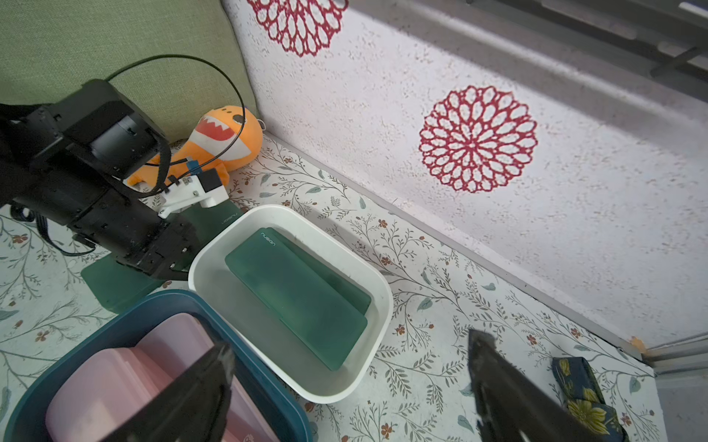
closer to TCP (the blue bin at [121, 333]/the orange plush toy) - The blue bin
gripper tip distance to the blue floral cloth strip - 41.7 centimetres
